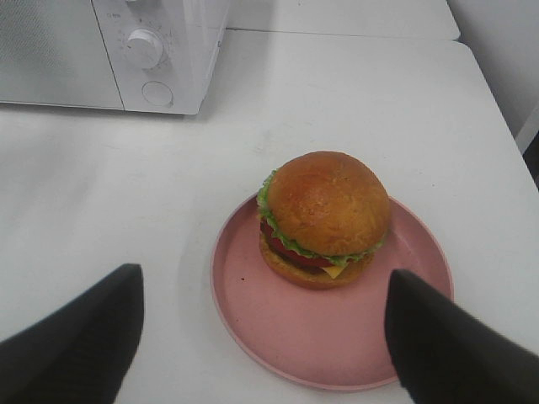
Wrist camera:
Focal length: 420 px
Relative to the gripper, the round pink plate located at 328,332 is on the right.
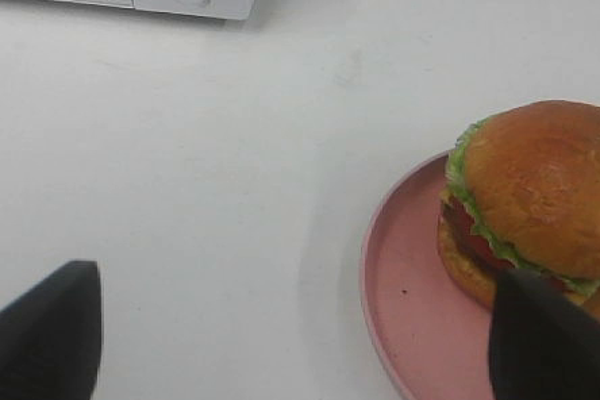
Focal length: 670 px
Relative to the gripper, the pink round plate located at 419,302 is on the right.
